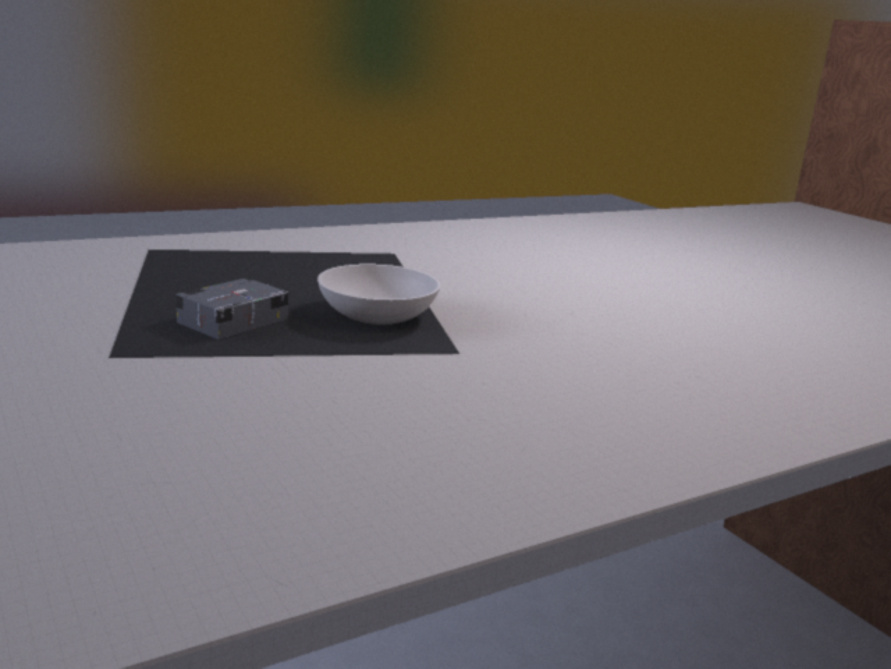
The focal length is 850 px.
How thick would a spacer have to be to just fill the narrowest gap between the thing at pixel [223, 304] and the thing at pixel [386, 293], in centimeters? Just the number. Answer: 3.6
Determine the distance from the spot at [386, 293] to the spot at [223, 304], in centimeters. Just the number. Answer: 21.6
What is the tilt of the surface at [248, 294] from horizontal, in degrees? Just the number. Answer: 2
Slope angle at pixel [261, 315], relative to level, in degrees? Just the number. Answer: 90
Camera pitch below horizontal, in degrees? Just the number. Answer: 20
